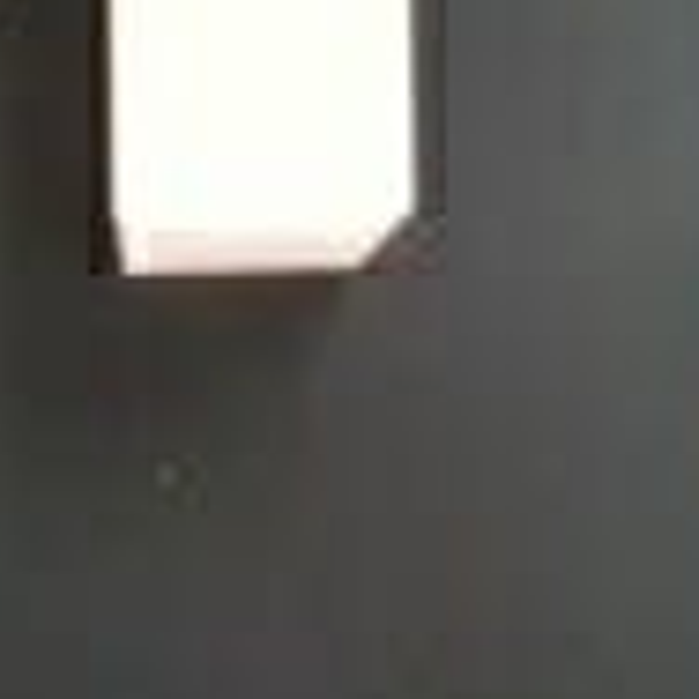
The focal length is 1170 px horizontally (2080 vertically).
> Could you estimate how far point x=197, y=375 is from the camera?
146 mm.
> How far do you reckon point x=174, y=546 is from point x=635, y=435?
59 mm.
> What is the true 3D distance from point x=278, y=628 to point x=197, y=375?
21 mm.
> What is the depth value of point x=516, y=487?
152 mm.
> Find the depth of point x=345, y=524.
148 mm.
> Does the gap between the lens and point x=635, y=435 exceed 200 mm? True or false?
False.
